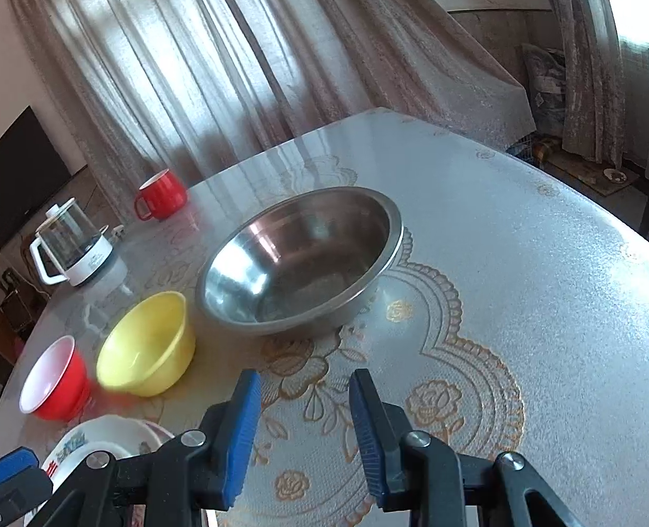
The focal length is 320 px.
### Is the camera more than 110 inches away from the point at <506, 109>? True or false?
false

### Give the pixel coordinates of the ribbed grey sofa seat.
can't see any ribbed grey sofa seat

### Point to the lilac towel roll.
no lilac towel roll in this image

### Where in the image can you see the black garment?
not in frame

### Point to a steel bowl, then give the depth in inches.
<301, 261>, 12 inches

### How far does the camera sit from the point at <519, 426>? A rough figure will do.
6 inches

